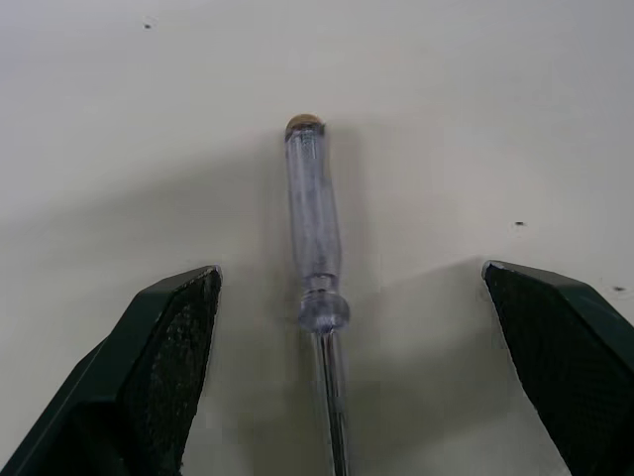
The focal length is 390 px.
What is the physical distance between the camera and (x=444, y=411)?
9.0 centimetres

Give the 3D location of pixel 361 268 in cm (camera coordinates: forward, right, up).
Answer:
(10.5, 1.1, -0.8)

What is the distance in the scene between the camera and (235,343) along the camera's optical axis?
0.10 m

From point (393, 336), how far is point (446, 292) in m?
0.02

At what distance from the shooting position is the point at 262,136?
0.12 metres

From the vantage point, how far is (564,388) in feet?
0.23

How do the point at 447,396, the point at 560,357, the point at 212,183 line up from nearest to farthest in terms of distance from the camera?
the point at 560,357 → the point at 447,396 → the point at 212,183

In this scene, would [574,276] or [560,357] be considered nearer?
[560,357]

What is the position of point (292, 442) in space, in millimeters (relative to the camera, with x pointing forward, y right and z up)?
(86, -6, -45)

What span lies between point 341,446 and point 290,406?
1.4 cm

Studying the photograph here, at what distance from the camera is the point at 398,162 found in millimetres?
118

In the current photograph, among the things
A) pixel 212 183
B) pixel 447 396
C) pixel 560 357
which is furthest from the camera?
pixel 212 183

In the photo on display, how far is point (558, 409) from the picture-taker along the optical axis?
0.07 metres

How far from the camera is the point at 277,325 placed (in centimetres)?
9.8

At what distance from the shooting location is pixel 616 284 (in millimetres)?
101

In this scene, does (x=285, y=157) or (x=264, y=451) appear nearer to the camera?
(x=264, y=451)

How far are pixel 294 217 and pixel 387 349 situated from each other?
1.64 inches

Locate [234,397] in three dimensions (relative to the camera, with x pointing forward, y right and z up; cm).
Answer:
(9.1, -2.0, -3.7)

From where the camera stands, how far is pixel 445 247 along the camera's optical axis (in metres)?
0.11

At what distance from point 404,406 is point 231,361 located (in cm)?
4.2

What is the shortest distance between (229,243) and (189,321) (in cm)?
3.3

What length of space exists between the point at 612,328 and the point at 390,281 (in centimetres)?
5.0

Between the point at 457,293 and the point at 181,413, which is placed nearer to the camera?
the point at 181,413
